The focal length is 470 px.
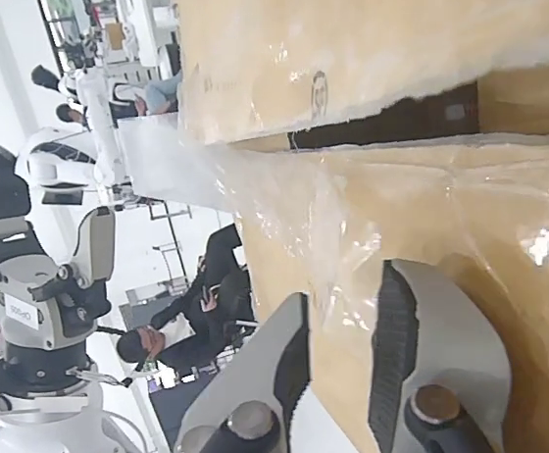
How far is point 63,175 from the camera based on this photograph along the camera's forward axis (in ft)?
6.81

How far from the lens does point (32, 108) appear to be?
6821 millimetres

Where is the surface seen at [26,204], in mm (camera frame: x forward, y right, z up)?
(398, -192, 15)

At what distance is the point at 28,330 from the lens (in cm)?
35.6

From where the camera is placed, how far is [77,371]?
37.2 cm

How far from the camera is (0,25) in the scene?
6568mm

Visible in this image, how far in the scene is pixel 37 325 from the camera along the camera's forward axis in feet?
1.14

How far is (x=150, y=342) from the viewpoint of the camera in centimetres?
258.2

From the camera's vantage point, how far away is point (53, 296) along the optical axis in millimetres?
340

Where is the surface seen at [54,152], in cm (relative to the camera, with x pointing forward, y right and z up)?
(209.1, -89.0, 29.0)

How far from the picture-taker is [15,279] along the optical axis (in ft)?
1.16
